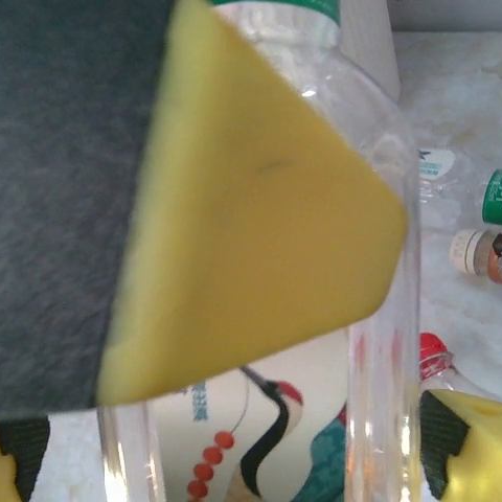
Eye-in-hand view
(1) If a curtain were drawn across the photo starting from the left edge, would the white cap near (463, 245) be hidden before the centre is?
(a) yes
(b) no
Solution: (b)
(2) In the camera's view, which direction should the gripper travel to reach the white printed label near (435, 161), right or left?
(a) left
(b) right
Solution: (b)
